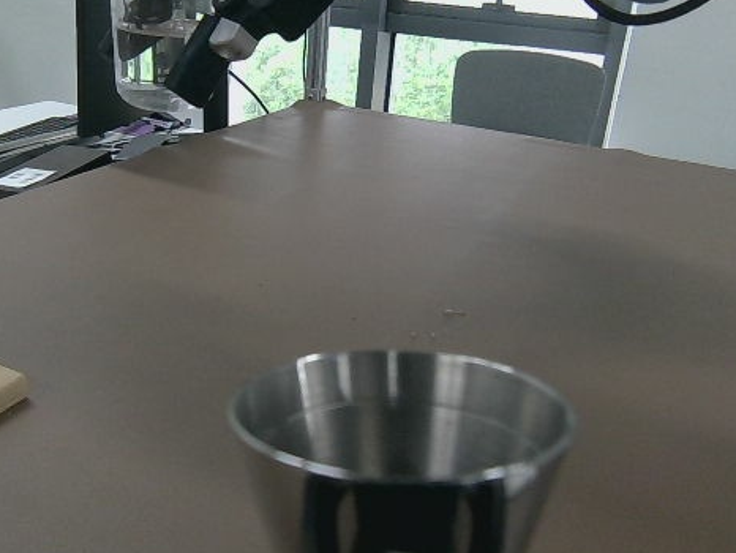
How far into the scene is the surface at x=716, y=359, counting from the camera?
0.598 m.
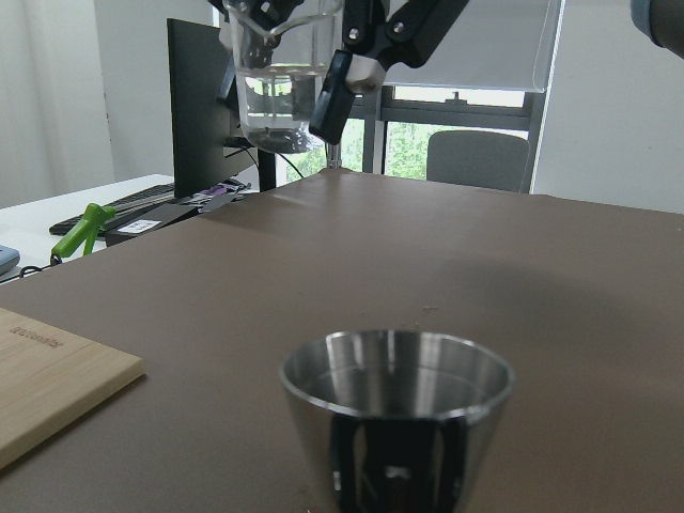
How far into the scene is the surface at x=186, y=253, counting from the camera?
0.770 m.
